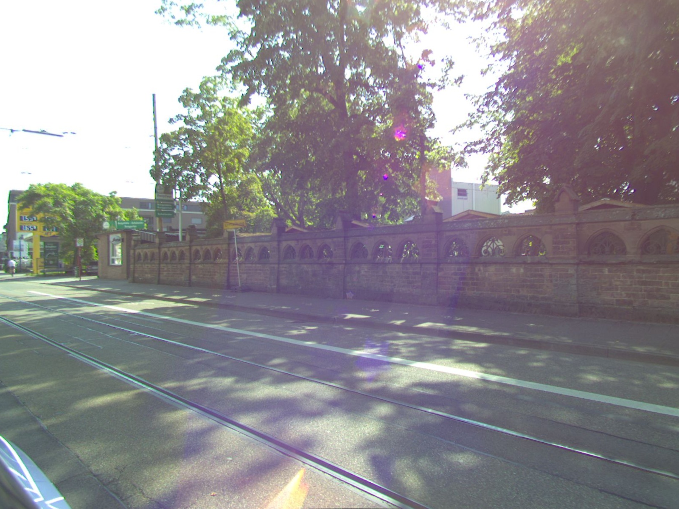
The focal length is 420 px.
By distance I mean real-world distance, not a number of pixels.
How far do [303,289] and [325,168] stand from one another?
7.46m

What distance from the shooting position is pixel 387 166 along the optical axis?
19.3 m

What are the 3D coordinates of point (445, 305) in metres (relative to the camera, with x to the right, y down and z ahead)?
(2.84, 1.33, 11.21)

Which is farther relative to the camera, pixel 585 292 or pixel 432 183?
pixel 432 183

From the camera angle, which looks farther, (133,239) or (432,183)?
(133,239)

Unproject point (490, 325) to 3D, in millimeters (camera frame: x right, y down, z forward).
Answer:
(3113, 1429, 8609)

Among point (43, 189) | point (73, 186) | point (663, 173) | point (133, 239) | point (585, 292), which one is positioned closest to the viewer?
point (585, 292)

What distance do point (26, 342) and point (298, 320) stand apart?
18.9 ft

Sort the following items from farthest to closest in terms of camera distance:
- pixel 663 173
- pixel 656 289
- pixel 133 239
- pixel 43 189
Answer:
pixel 43 189
pixel 133 239
pixel 663 173
pixel 656 289

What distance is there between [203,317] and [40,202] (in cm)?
4149

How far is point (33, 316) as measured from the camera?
1225 cm

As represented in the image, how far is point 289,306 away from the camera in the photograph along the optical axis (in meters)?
13.3

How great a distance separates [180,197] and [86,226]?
963 inches

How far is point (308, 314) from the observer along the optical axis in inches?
453

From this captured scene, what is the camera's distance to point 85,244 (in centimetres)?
3997

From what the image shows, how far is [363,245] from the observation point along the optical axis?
44.1 feet

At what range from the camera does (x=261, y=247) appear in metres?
17.2

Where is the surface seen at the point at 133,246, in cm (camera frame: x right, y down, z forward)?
(-1246, -50, 2612)

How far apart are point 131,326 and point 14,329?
2.45 m

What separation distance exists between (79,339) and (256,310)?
16.8ft

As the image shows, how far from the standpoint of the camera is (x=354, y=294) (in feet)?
44.3

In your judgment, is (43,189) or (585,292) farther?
(43,189)

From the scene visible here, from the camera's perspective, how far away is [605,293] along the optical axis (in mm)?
8653
